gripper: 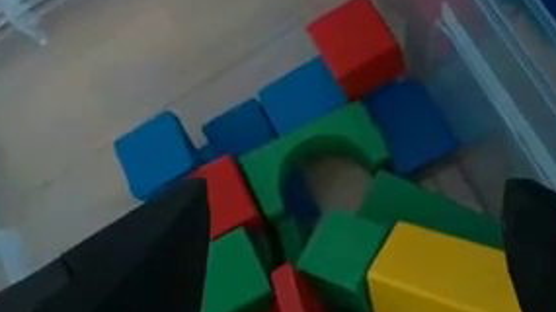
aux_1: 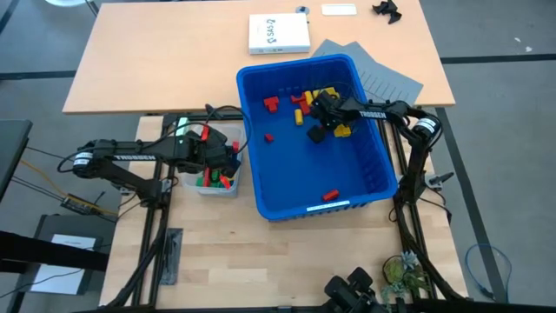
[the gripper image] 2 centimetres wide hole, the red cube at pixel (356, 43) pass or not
no
